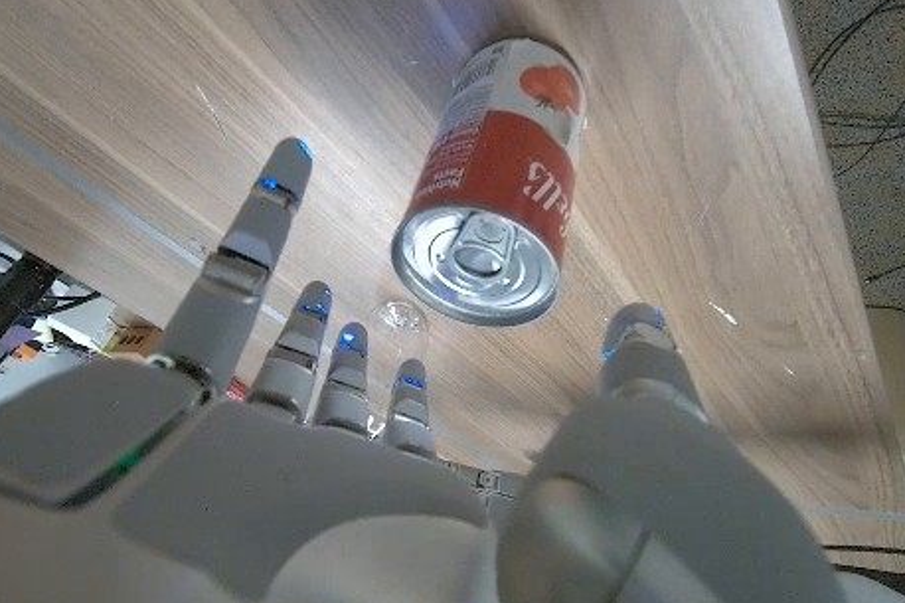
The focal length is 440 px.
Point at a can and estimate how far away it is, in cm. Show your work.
Location: (481, 234)
Edge pixels: (424, 169), (572, 193)
Span in pixels = sqrt((572 - 424)^2 + (193 - 169)^2) = 150 px
True span: about 5.8 cm
Depth = focal length * true span / span in pixels = 440 * 5.8 / 150 = 17.0 cm
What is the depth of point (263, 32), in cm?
22.8
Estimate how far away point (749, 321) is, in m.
0.29
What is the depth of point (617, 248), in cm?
27.5
